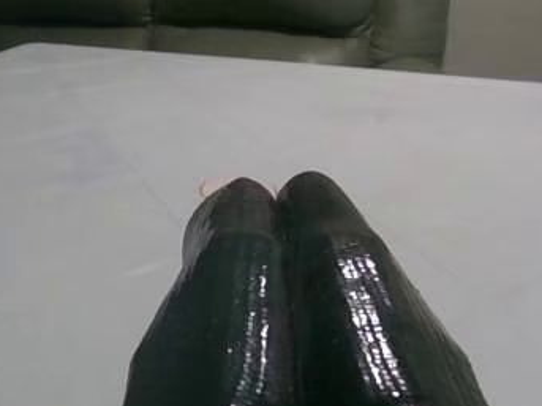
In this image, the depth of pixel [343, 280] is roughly 7 cm.
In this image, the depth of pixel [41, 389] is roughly 22 cm.
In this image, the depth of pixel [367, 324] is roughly 7 cm.
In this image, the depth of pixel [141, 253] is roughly 31 cm.
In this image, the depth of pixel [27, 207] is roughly 35 cm.
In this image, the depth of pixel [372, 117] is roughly 56 cm.
